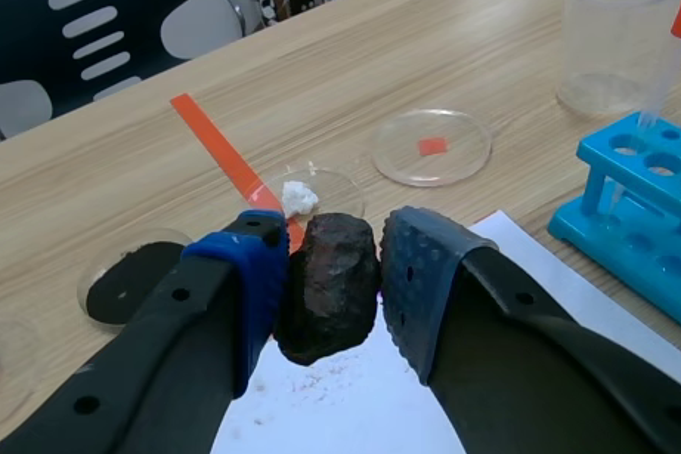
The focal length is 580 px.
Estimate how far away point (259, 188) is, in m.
0.458
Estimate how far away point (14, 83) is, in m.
1.152
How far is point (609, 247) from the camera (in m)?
0.336
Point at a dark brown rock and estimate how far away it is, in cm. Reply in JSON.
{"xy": [322, 305], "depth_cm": 13.7}
